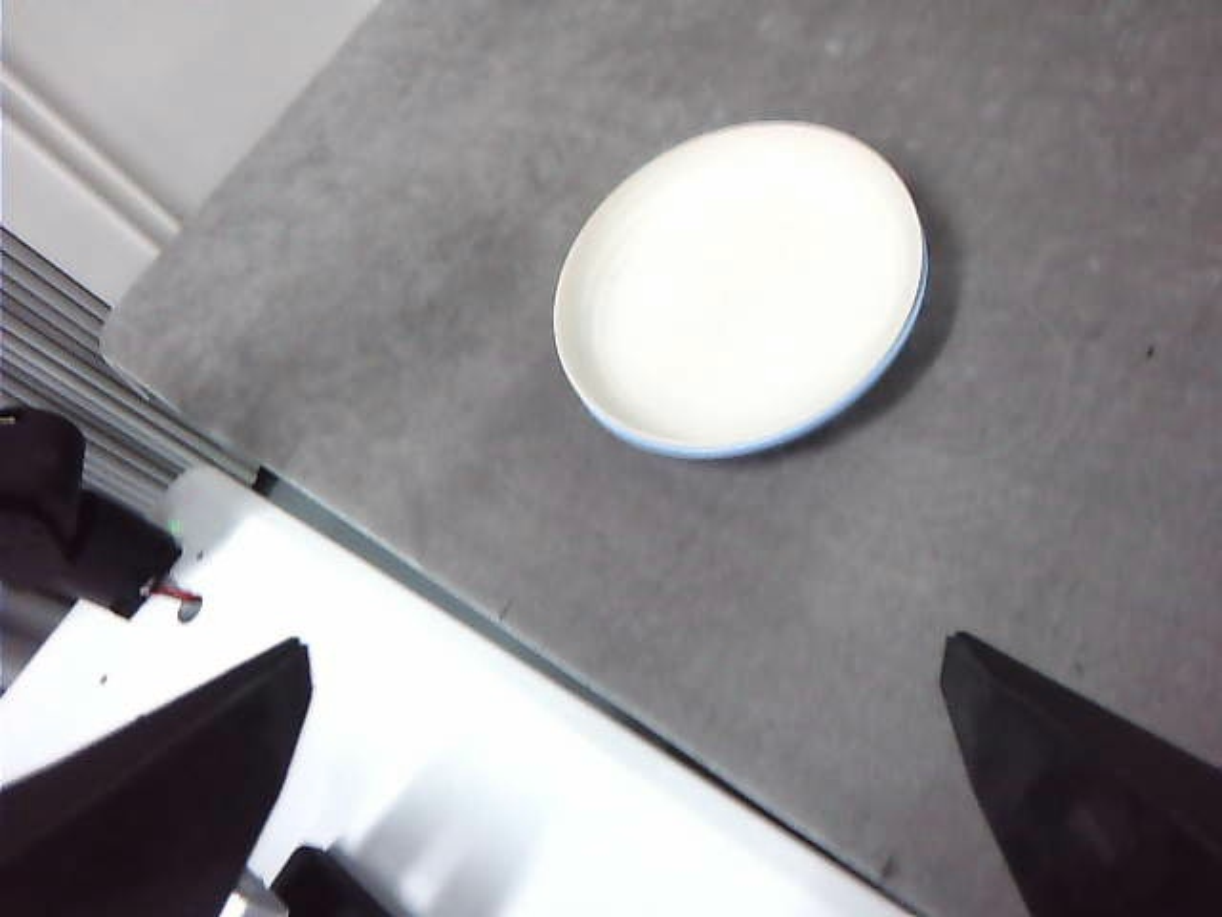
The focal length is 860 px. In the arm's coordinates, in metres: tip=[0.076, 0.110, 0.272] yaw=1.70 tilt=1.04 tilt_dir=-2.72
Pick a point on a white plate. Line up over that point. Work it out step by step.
White plate: pixel (739, 291)
Going straight down, the gripper lands at: (927, 901)
Gap right in the picture ≈ -0.041 m
Gap up in the picture ≈ 0.303 m
Picture right, in the arm's axes = (cos(yaw), sin(yaw)) = (cos(1.70), sin(1.70)) = (-0.129, 0.992)
Picture up, in the arm's axes = (-sin(yaw), cos(yaw)) = (-0.992, -0.129)
Move = gap right × picture right + gap up × picture up = -0.041 × (-0.129, 0.992) + 0.303 × (-0.992, -0.129) = (-0.295, -0.080) m
Goal = tip + move = (0.076, 0.110) + (-0.295, -0.080) = (-0.219, 0.030) m
Distance to move = √((-0.295)² + (-0.080)²) = 0.306 m
Lined up before the move (within 0.02 m)? 0.306 ≥ 0.02, so no
